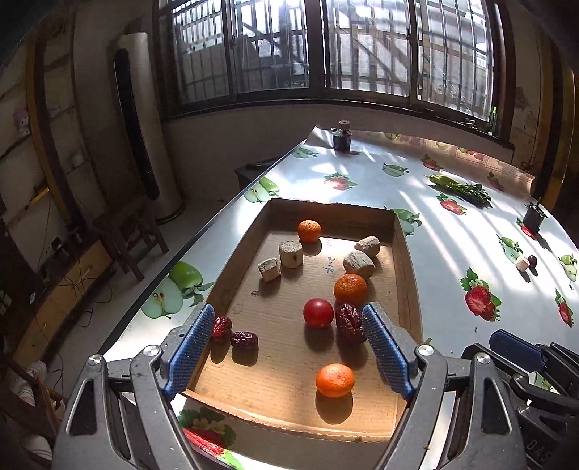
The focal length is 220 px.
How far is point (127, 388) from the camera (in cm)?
5.3
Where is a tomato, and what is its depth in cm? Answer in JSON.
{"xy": [318, 310], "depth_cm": 20.6}
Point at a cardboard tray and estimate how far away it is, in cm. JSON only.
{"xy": [266, 387], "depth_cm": 17.2}
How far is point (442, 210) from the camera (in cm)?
37.8
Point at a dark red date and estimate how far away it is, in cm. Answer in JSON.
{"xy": [240, 338], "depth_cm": 19.8}
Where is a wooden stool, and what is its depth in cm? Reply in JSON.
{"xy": [141, 214], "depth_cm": 141.0}
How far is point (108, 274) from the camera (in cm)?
127.3
